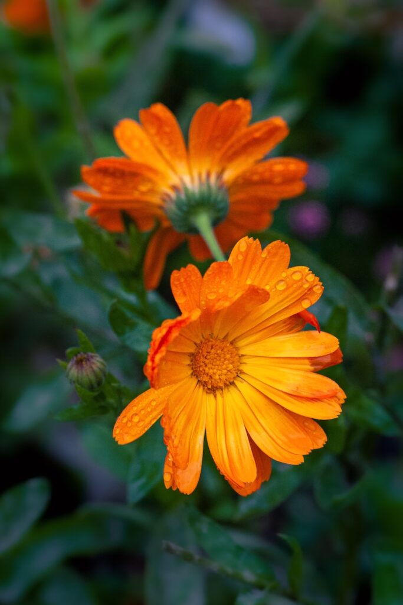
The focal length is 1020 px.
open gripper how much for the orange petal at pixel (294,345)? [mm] 5mm
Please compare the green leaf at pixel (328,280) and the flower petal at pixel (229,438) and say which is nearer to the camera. the flower petal
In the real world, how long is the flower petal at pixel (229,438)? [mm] 23mm
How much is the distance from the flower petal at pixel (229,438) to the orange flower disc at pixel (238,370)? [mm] 21mm
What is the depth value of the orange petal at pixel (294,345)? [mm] 241mm
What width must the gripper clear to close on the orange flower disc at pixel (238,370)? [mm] 62mm
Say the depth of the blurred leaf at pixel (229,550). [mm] 273mm
